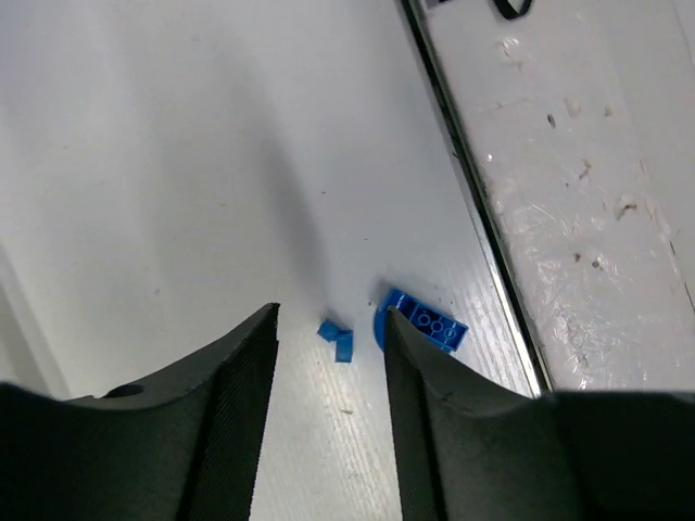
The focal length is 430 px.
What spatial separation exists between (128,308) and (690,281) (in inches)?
13.28

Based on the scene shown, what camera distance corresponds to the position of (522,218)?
0.244 meters

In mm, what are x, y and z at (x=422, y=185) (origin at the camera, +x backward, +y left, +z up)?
(-250, -45, 46)

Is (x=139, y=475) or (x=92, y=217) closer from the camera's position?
(x=139, y=475)

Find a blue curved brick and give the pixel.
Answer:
(426,323)

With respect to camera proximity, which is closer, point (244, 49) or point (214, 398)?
point (214, 398)

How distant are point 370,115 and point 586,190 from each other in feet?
0.432

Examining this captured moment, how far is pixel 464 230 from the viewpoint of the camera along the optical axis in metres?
0.251

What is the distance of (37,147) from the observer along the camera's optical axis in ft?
0.856

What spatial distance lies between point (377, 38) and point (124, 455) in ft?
0.834

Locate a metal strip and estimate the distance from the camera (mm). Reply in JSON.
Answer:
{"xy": [477, 207], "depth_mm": 250}

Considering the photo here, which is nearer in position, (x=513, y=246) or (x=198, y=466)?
(x=198, y=466)

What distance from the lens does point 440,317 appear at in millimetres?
249

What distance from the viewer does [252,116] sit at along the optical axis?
25.4 cm

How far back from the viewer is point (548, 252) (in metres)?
0.244

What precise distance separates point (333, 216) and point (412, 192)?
0.158ft

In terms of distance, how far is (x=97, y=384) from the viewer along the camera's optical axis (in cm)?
26.6

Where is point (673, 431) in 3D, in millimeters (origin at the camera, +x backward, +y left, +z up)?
(-32, -25, -13)

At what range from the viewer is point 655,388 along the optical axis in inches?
9.60
